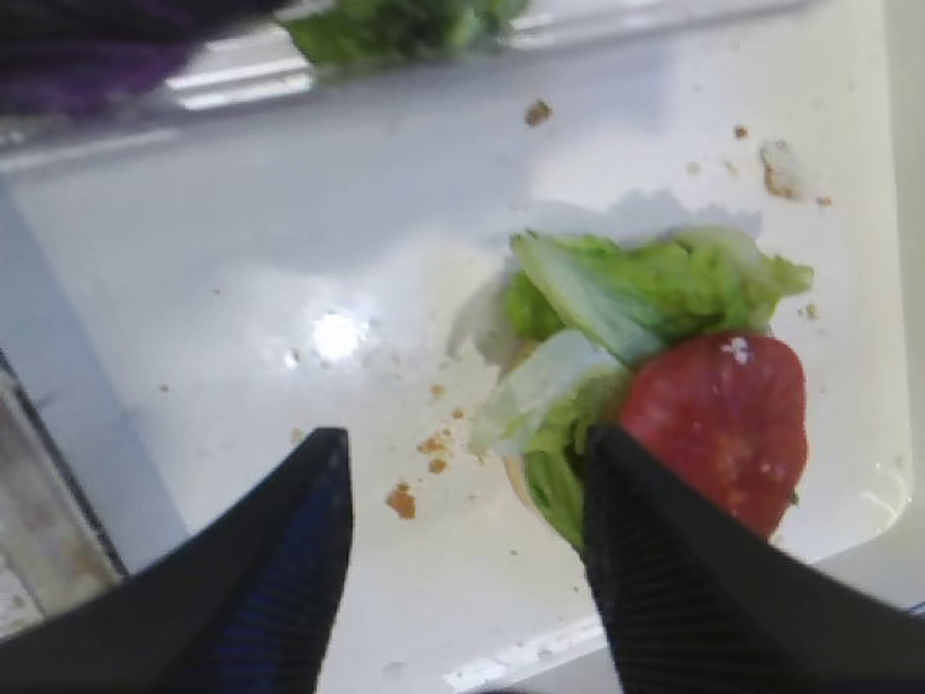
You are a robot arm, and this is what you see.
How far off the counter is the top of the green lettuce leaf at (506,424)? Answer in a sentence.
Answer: The top of the green lettuce leaf at (506,424) is 36 millimetres above the counter.
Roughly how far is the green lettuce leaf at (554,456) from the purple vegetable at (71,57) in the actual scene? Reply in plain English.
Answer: Straight-line distance, the green lettuce leaf at (554,456) to the purple vegetable at (71,57): 146 millimetres.
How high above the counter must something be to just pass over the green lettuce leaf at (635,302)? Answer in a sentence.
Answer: Measured up from the counter, the highest point of the green lettuce leaf at (635,302) is at 33 millimetres.
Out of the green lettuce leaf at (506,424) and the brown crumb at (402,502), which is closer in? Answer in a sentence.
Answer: Between the green lettuce leaf at (506,424) and the brown crumb at (402,502), the lens is nearest to the green lettuce leaf.
